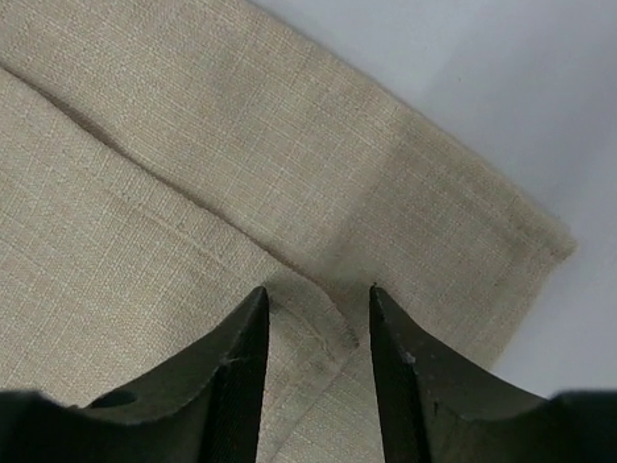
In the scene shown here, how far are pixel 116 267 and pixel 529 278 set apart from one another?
0.12 meters

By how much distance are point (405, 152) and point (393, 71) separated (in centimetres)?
2.2

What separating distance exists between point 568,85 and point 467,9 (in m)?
0.04

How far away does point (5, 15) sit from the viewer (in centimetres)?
13.9

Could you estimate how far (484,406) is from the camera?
68 millimetres

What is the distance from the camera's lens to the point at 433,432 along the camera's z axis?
0.06m

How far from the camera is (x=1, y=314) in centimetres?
15.8

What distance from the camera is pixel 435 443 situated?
6.1 centimetres

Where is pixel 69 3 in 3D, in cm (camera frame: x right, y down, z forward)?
(-6.4, -6.1, 13.8)

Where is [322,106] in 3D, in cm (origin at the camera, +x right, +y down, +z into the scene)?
(0.4, -3.5, 14.2)

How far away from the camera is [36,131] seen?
0.14 meters

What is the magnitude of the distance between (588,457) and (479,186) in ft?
0.39

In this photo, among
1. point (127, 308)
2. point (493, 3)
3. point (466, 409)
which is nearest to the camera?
point (466, 409)

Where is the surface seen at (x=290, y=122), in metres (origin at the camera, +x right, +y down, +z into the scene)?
(-0.005, -0.031, 0.144)

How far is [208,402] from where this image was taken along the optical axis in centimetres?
7.4

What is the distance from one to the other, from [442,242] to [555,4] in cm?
7.2

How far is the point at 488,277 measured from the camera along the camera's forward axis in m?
0.15

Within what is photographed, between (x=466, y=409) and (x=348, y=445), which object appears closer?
(x=466, y=409)

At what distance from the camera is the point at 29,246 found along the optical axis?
153mm

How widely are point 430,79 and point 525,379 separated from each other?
0.10m

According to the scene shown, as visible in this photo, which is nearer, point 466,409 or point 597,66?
point 466,409

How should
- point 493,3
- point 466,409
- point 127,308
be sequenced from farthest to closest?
point 127,308 > point 493,3 > point 466,409

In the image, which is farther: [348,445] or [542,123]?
[348,445]
